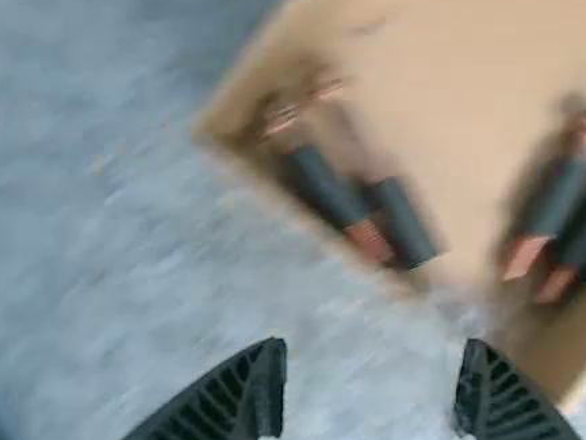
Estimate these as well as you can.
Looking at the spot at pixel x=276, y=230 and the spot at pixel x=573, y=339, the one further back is the spot at pixel x=276, y=230.
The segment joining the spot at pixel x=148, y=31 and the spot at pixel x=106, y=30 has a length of 0.6 inches.
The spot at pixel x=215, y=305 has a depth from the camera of 9.6 inches.
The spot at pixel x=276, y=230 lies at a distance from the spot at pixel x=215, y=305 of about 1.5 inches.
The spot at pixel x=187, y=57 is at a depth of 9.9 inches.
